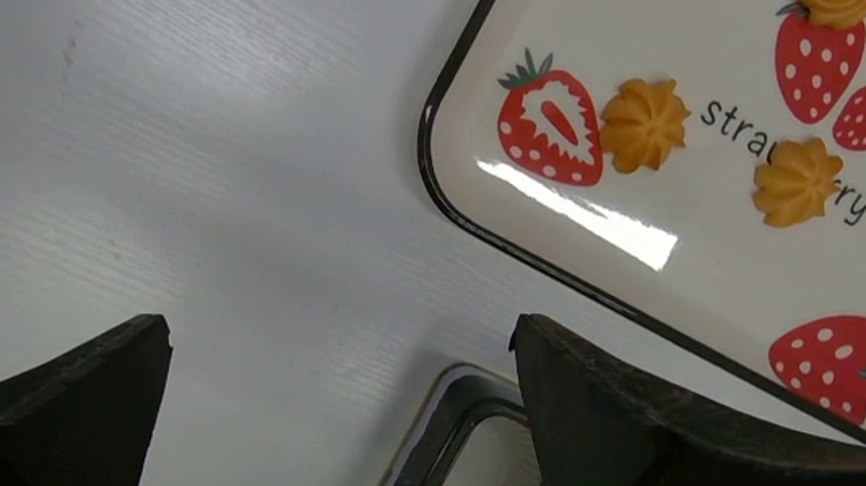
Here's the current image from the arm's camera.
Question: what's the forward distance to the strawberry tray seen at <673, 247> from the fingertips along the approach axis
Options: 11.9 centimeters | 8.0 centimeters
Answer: 11.9 centimeters

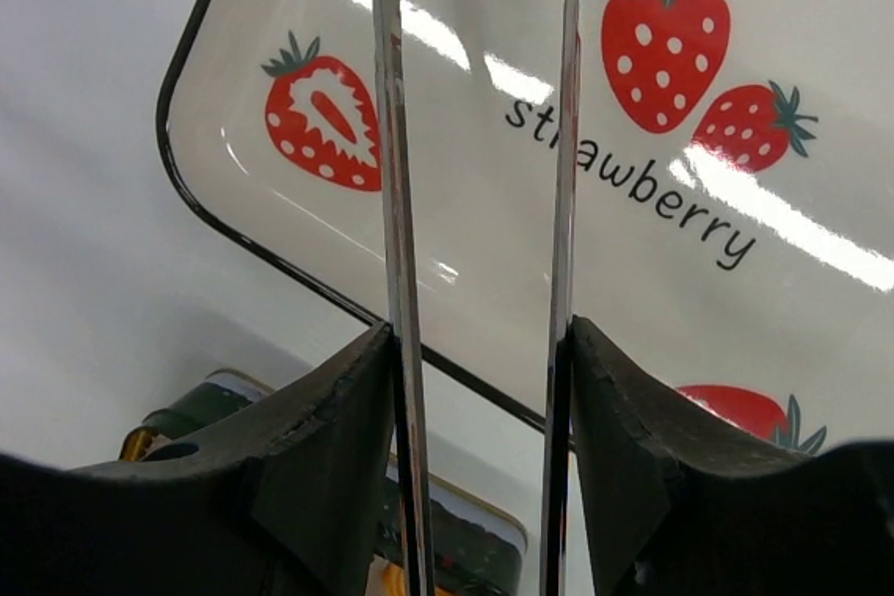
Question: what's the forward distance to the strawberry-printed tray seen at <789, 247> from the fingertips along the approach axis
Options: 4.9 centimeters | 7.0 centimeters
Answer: 7.0 centimeters

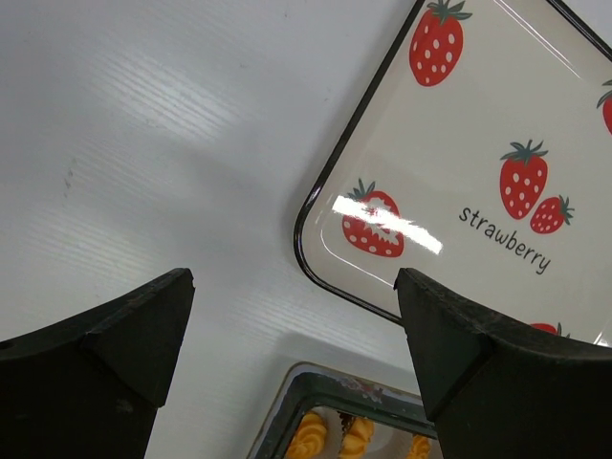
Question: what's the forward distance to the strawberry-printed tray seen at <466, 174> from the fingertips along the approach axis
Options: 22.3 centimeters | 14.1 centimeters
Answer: 14.1 centimeters

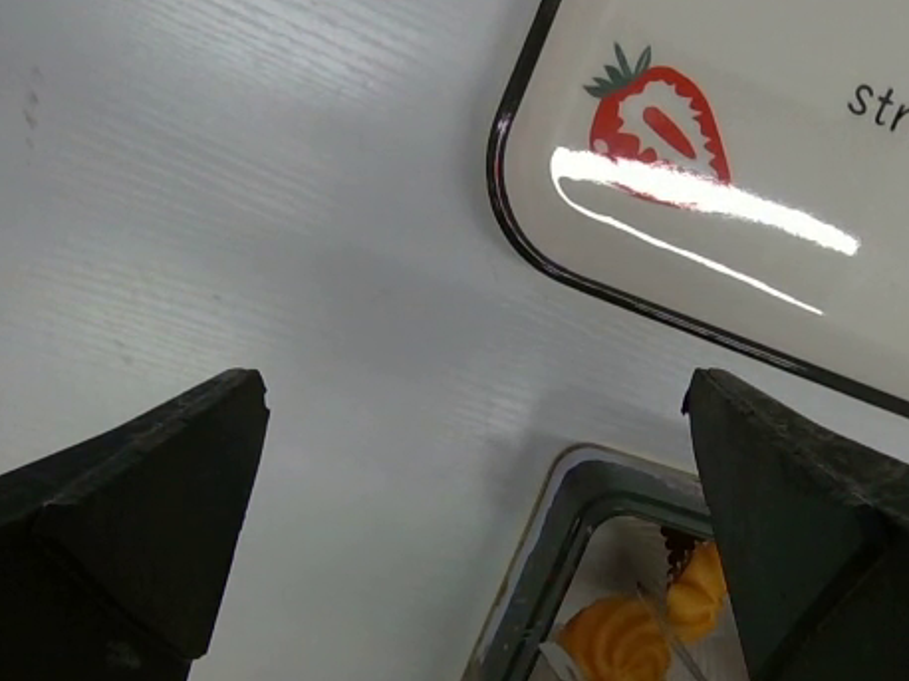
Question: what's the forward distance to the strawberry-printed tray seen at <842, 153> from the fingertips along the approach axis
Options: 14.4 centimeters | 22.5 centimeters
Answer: 14.4 centimeters

